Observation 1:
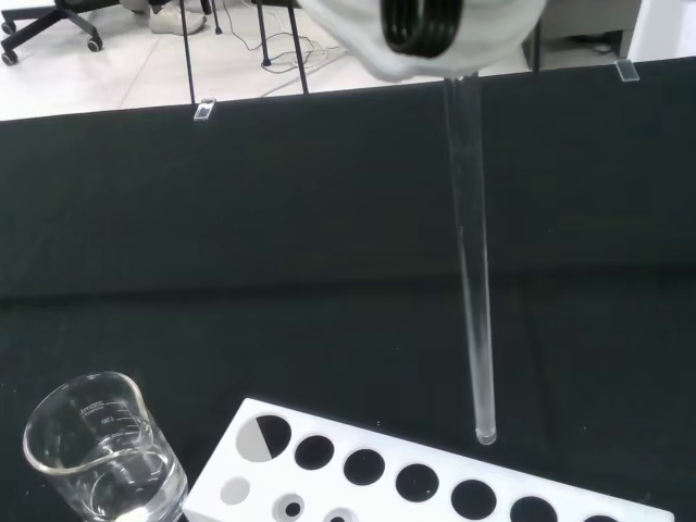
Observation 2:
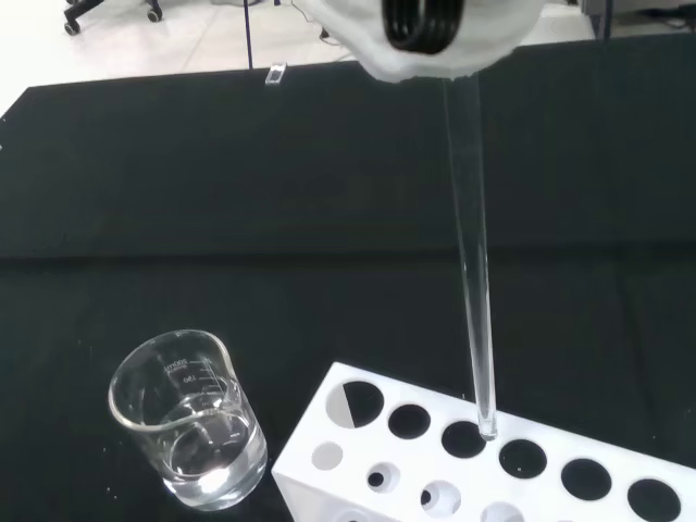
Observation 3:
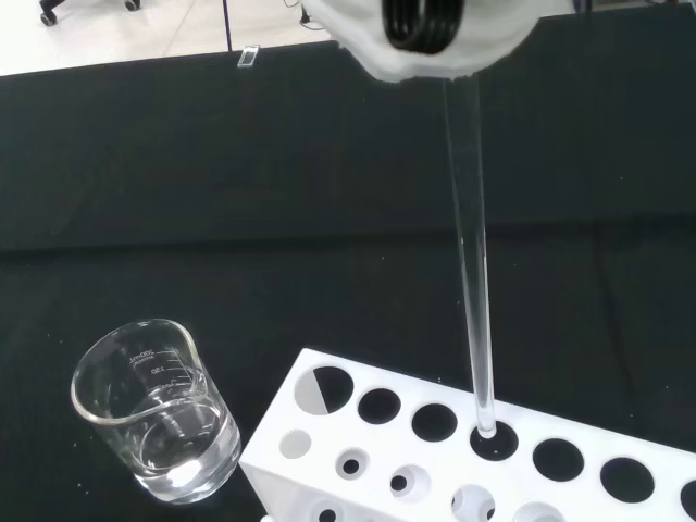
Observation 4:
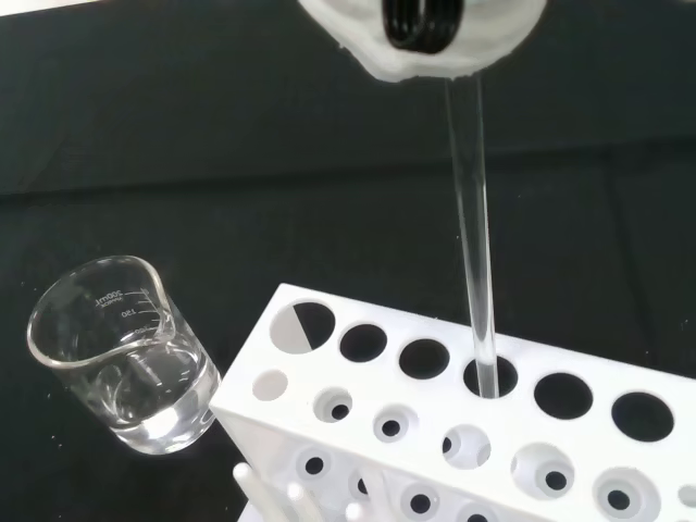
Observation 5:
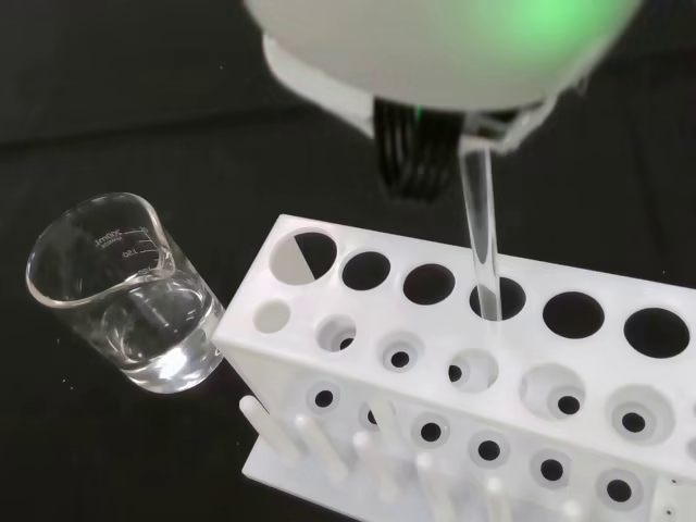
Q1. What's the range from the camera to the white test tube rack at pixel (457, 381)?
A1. Around 0.26 meters.

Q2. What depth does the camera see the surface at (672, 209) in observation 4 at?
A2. Roughly 0.43 meters.

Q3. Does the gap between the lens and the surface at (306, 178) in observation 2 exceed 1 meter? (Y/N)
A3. N.

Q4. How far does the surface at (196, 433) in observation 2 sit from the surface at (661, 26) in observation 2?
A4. It comes to 2.32 meters.

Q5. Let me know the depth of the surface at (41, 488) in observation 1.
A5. The depth is 0.46 meters.

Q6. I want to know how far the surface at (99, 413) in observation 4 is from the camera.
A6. It's about 0.34 meters away.

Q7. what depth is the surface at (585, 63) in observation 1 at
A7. Estimated at 2.28 meters.

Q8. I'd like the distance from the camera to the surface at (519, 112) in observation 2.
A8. That's 0.68 meters.

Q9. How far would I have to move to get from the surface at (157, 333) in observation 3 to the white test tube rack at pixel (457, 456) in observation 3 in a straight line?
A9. I get 0.19 meters.

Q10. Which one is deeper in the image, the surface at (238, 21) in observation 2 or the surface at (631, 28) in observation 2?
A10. Probably the surface at (238, 21) in observation 2.

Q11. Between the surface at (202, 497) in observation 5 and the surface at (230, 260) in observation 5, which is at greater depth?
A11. Looks like the surface at (230, 260) in observation 5.

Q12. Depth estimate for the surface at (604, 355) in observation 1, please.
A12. The depth is 0.49 meters.

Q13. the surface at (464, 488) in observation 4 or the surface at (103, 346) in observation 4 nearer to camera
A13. The surface at (464, 488) in observation 4 is in front.

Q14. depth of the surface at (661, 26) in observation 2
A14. The surface at (661, 26) in observation 2 sits about 2.21 meters away.

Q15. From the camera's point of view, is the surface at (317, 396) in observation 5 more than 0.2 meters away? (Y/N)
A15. Y.

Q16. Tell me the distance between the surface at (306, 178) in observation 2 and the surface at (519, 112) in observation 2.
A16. Just about 0.23 meters.

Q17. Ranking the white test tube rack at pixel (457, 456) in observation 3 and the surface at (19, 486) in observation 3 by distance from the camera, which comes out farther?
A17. The surface at (19, 486) in observation 3 is the farther one.

